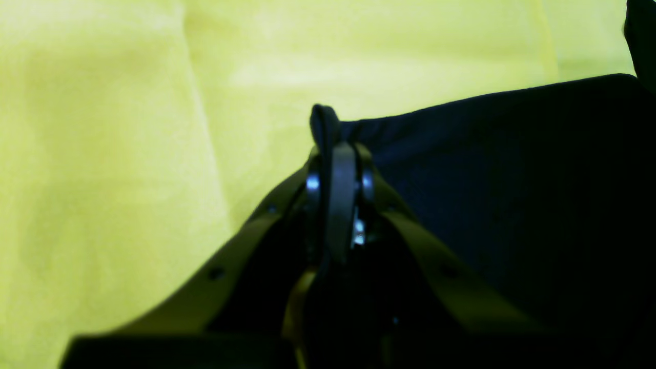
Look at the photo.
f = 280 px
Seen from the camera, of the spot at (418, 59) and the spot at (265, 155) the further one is the spot at (418, 59).
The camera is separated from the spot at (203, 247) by 10.1 centimeters.
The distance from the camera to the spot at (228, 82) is 10.9 centimeters.
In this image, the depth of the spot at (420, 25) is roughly 14.8 centimeters.
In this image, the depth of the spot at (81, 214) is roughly 8.8 centimeters.
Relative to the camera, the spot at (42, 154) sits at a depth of 8.5 centimeters.
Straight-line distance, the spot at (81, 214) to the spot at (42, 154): 2.2 centimeters.
